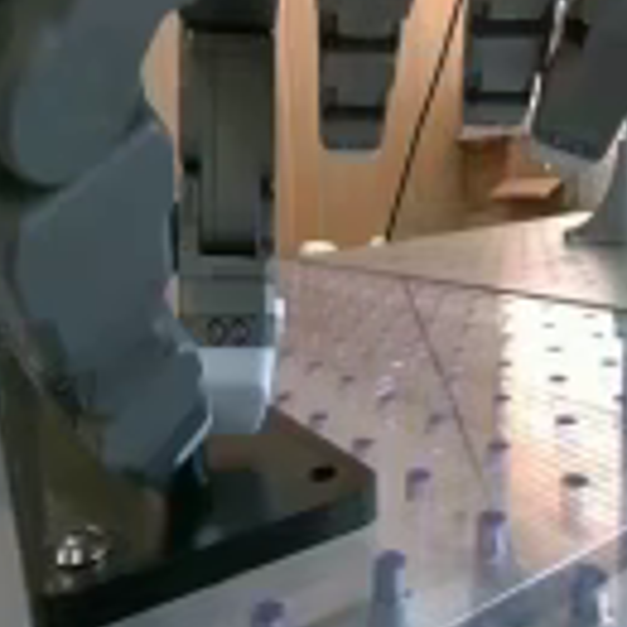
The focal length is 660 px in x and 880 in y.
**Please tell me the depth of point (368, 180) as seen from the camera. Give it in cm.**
317.6 cm

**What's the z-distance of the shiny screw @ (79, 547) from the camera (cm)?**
11.6 cm

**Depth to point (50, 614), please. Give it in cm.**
10.7 cm

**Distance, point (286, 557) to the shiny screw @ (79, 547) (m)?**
0.037 m

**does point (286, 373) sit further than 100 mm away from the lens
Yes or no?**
Yes

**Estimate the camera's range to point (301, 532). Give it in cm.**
12.5 cm

